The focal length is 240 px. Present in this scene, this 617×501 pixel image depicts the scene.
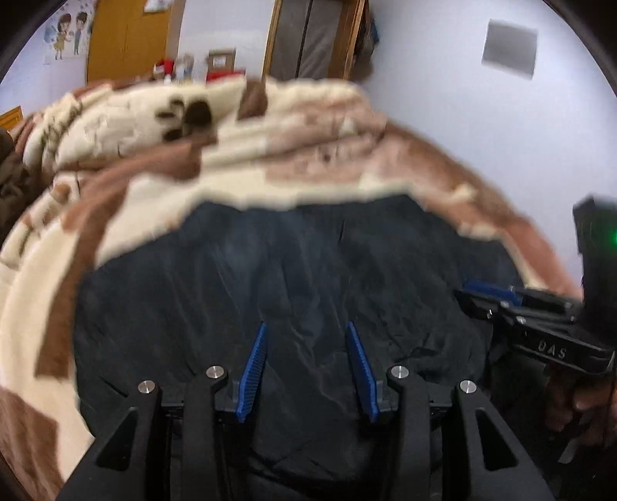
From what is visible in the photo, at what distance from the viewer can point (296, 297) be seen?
14.9 centimetres

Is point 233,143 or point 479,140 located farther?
point 479,140

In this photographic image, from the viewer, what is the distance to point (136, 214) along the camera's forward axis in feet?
0.894

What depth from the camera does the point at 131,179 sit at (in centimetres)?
31.8

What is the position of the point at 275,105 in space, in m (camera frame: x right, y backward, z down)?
(-0.074, -0.489, -0.395)

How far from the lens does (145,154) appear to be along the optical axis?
14.32 inches

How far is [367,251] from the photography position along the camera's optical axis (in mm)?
185

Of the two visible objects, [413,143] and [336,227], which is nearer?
[336,227]

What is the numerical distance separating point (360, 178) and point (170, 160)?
36.8 centimetres

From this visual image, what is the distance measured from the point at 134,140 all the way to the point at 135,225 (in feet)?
0.813

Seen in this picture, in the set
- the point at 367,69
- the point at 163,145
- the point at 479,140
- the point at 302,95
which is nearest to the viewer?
the point at 163,145

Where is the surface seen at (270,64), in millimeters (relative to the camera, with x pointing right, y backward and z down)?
(-383, -1879, -2189)

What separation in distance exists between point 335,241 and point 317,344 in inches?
3.35

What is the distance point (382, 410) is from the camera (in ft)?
0.197

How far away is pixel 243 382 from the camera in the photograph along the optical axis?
7.1 cm

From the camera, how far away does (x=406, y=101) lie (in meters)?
1.466

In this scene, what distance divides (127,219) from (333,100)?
62.5cm
